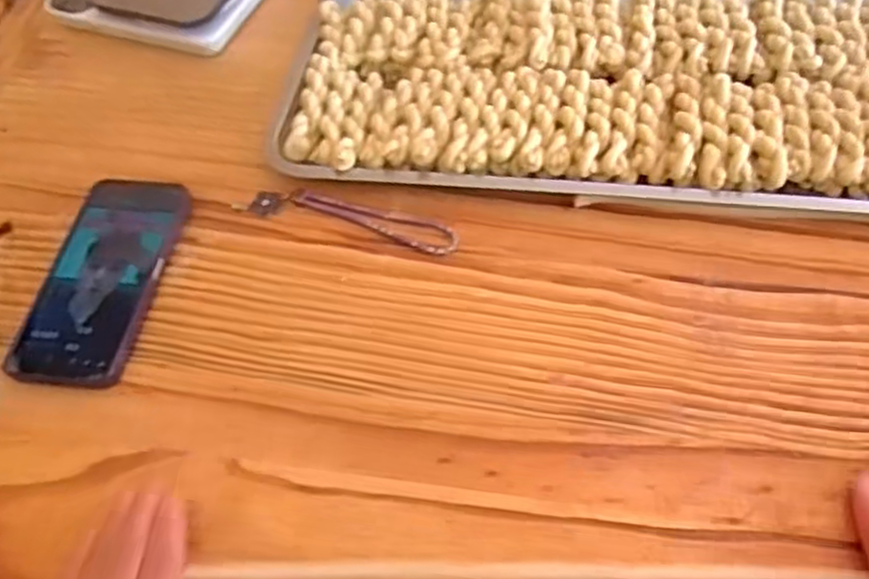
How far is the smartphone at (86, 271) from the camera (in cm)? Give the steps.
Opposite edges: (145, 181), (57, 385)
Real size across the view: about 15.5 cm
Size in pixels = sqrt((145 - 57)^2 + (385 - 181)^2) = 222 px
Focal length: about 690 px
Depth = focal length * real size / size in pixels = 690 * 15.5 / 222 = 48.2 cm
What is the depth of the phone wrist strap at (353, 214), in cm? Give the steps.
Opposite edges: (253, 197), (458, 244)
Real size across the view: about 15.1 cm
Size in pixels = sqrt((458 - 253)^2 + (244 - 197)^2) = 210 px
Depth = focal length * real size / size in pixels = 690 * 15.1 / 210 = 49.6 cm
